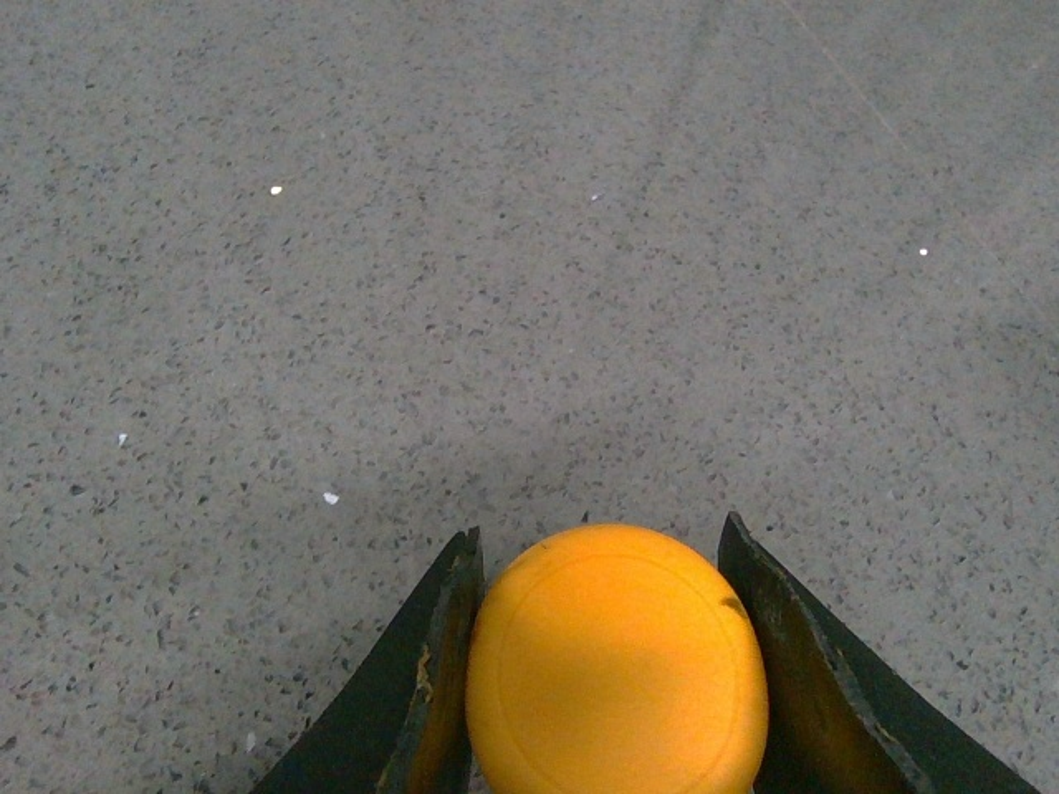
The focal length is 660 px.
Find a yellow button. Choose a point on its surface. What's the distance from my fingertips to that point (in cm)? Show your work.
Where the fingertips would meet: at (586, 545), depth: about 10.2 cm
Yellow button: at (616, 670), depth: about 7.6 cm
Ahead = object depth - fingertip depth = 7.6 - 10.2 = -2.6 cm
Right of the fingertips: about 0.1 cm
Down from the fingertips: about 0.9 cm
Straight-line distance = sqrt(ahead^2 + right^2 + down^2) = sqrt((-2.6)^2 + 0.1^2 + 0.9^2) = 2.8 cm
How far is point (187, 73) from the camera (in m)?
0.253
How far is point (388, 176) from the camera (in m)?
0.241
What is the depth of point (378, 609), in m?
0.159
